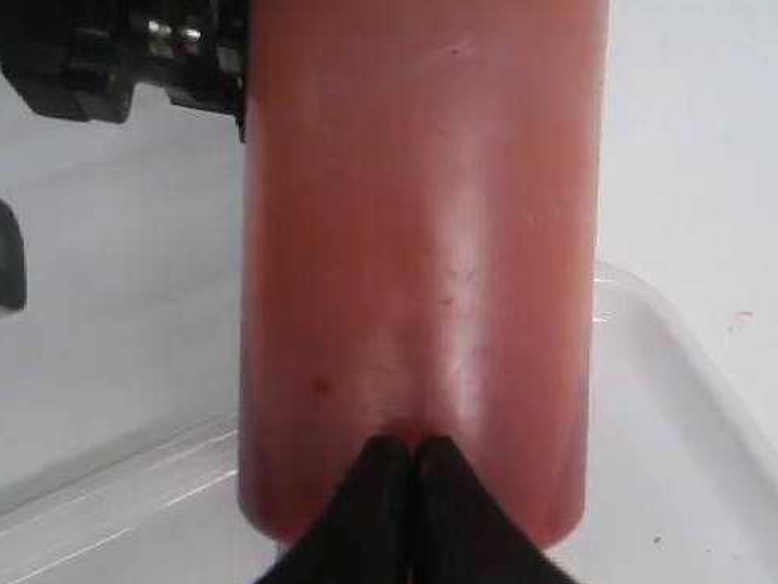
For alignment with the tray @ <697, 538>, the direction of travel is right.
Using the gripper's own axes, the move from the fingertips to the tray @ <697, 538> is 8.7 cm to the right, 6.8 cm down and 9.2 cm forward.
